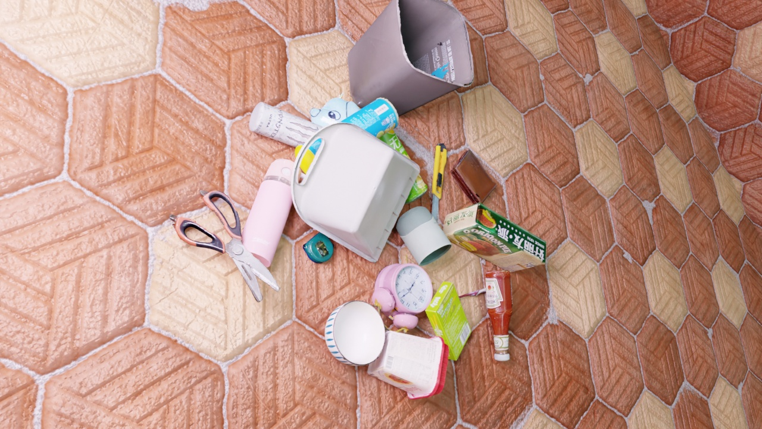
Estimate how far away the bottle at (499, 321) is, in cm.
126.0
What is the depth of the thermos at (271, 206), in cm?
97.8
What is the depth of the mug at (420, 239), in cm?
116.9
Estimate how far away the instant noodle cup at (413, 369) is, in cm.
104.5
